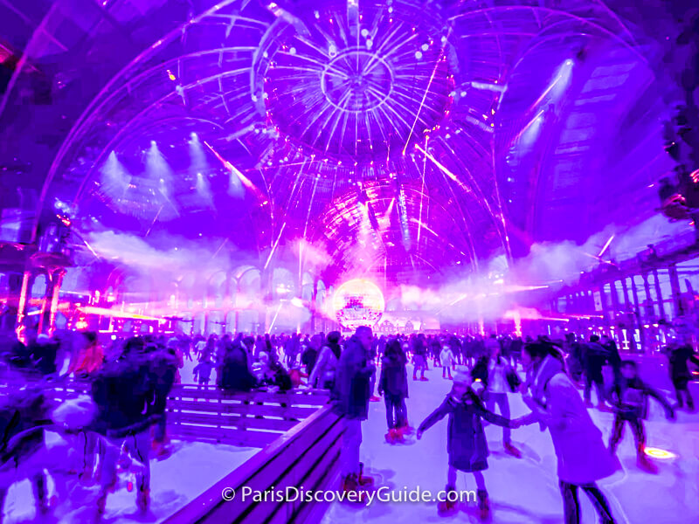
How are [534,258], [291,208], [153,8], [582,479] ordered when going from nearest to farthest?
[582,479] → [153,8] → [534,258] → [291,208]

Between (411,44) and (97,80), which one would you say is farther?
(411,44)

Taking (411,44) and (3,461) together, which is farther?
(411,44)

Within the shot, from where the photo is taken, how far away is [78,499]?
11.5ft

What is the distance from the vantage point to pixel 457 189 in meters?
24.5

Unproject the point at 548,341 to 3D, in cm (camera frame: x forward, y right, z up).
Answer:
(286, 176, -70)

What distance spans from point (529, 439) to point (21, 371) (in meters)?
8.91

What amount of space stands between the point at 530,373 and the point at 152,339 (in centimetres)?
615

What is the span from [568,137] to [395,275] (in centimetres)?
2658

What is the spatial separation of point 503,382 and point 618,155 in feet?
49.6

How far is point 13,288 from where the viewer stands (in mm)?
10812

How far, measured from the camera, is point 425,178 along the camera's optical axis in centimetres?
2547

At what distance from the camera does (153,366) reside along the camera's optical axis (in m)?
3.72

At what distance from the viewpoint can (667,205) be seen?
7.16 meters

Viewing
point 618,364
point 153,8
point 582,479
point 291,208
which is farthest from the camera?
point 291,208

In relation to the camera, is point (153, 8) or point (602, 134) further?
point (602, 134)

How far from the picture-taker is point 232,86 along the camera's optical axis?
1659cm

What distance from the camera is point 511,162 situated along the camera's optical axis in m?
18.8

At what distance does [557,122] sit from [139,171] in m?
26.7

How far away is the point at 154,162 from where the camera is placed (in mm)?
23156

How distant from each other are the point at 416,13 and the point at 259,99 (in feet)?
28.7

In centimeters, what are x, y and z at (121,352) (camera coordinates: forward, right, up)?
(343, -242, -96)

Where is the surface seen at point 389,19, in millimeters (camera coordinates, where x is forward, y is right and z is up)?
(14656, 1799, 10969)
